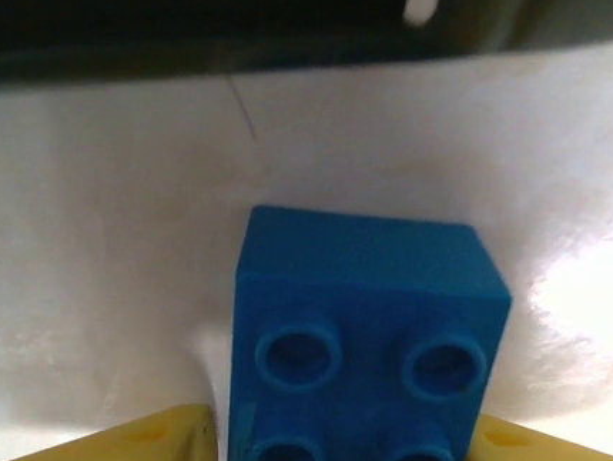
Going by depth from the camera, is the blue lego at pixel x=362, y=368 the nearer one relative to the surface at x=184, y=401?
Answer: Yep.
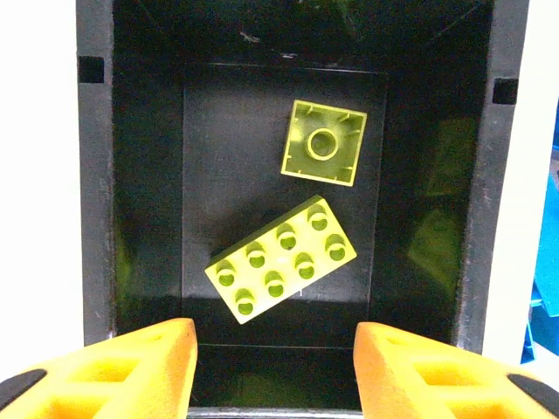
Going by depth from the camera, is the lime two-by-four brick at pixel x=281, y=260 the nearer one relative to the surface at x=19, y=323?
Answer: Yep.
